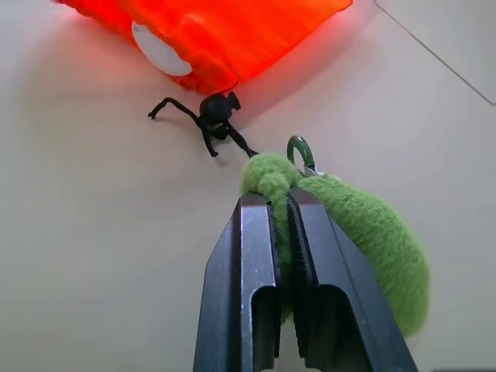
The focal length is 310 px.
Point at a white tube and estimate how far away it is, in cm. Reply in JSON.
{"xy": [162, 51], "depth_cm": 16.7}
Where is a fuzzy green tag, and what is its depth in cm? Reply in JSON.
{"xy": [364, 232], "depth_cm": 8.9}
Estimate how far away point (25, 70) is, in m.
0.174
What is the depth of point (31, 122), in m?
0.157
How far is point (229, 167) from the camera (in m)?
0.161
